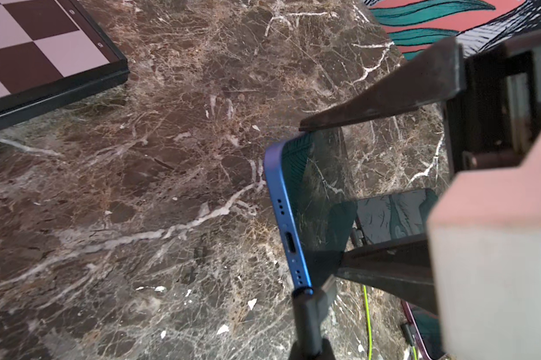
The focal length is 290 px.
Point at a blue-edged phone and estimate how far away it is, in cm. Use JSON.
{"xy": [305, 162], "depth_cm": 13.2}
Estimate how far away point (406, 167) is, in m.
0.408
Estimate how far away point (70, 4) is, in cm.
22.9
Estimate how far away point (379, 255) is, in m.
0.171
